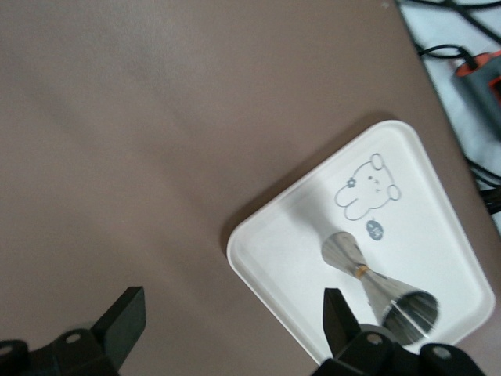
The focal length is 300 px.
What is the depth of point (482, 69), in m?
0.29
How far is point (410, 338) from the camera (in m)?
0.22
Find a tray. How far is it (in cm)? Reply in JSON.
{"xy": [422, 204], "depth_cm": 33.2}
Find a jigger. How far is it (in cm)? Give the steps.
Location: (376, 278)
Edge pixels: (331, 234), (429, 332)
Size in the image = √((429 - 331)² + (332 - 234)²) = 139 px
True size ≈ 12.4 cm
Depth = focal length · true size / size in the image = 300 · 12.4 / 139 = 26.8 cm
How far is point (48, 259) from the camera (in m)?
0.28
